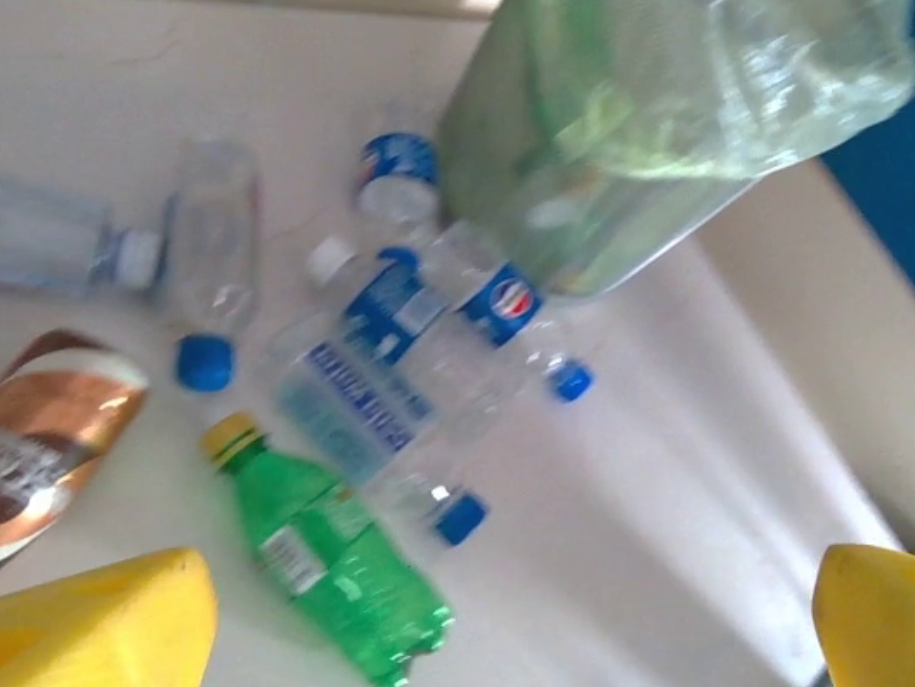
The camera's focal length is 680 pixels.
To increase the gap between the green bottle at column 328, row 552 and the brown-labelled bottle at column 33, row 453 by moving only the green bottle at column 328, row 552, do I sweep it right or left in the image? right
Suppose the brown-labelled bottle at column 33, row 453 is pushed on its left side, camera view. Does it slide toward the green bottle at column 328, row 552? yes
